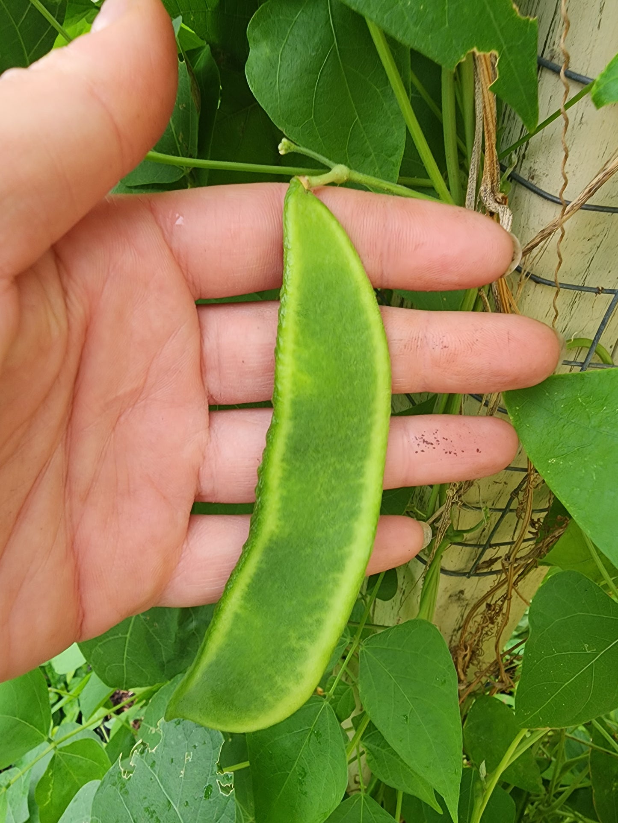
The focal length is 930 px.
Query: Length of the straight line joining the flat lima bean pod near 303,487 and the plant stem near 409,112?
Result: 3.1 inches
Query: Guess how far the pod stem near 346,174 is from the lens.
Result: 7.5 inches
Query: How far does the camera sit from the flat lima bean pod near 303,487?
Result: 7.7 inches
